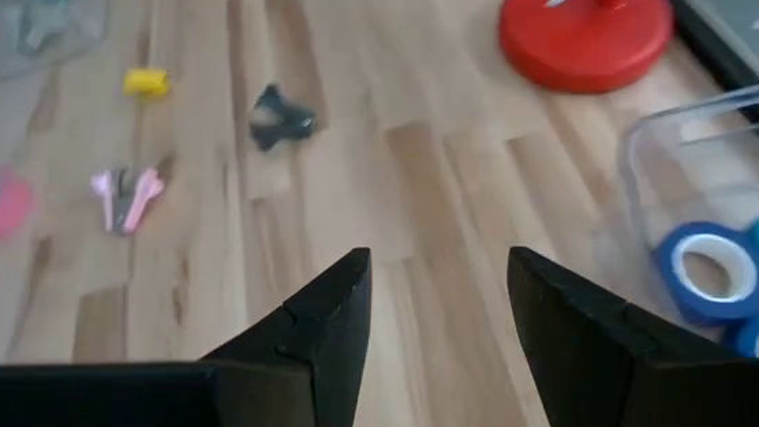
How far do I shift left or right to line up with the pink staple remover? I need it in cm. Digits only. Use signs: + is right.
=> -24.5
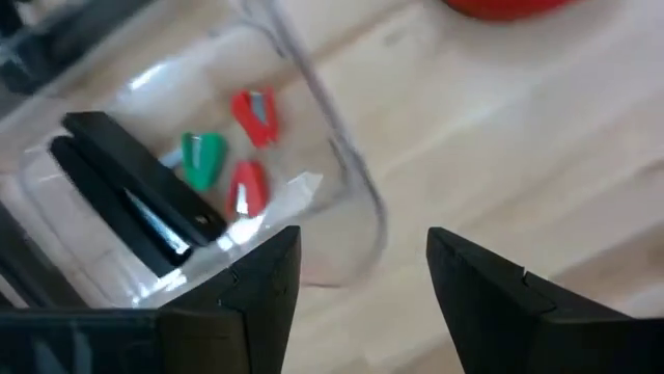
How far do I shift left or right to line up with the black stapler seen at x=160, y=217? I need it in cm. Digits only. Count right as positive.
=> -12.9
